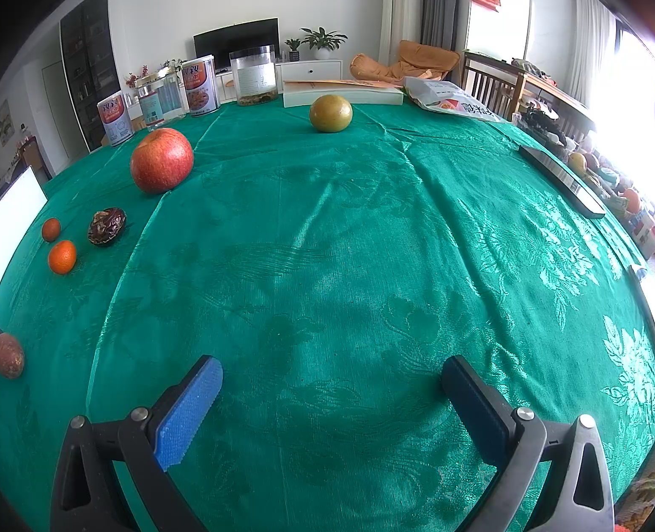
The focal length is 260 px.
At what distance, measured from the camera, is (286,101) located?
0.365 m

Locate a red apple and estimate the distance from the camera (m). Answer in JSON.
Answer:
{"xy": [161, 160], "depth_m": 0.184}

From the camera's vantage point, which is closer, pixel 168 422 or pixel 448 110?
pixel 168 422

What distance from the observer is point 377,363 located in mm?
110

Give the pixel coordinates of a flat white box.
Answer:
(343, 93)

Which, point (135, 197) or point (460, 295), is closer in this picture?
point (460, 295)

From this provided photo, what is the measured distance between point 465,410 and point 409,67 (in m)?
2.338

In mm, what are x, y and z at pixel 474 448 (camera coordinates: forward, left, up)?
(79, -64, -79)

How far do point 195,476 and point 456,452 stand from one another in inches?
4.47

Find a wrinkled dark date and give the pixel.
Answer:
(106,225)

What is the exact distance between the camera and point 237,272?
0.145m

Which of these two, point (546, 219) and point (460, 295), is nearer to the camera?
point (460, 295)

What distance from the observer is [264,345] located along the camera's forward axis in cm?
11.6

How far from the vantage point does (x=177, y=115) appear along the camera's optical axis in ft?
1.305

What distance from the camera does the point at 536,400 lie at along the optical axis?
0.088m

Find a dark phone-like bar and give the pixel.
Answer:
[560, 180]

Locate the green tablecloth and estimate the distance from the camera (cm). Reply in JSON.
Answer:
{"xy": [368, 267], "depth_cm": 14.6}

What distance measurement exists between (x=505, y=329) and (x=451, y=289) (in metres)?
0.040

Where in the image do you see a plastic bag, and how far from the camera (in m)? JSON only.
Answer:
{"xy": [448, 99], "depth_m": 0.333}

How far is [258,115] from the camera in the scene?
34.6cm

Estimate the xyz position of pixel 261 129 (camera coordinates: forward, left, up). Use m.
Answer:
(0.298, 0.086, 0.177)

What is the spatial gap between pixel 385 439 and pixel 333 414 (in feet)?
0.081

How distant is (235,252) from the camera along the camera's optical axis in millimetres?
155
